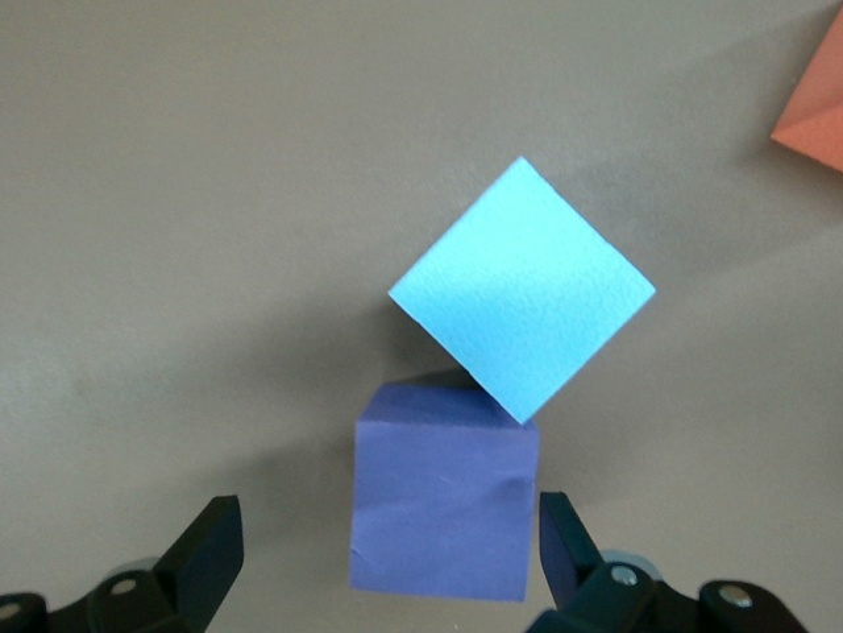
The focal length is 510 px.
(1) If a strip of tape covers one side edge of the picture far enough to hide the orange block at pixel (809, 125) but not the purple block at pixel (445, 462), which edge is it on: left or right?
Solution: right
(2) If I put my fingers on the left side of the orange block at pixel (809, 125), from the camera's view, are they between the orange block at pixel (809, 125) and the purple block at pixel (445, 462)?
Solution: yes
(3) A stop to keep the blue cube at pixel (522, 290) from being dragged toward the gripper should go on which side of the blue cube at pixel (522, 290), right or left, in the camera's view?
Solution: left
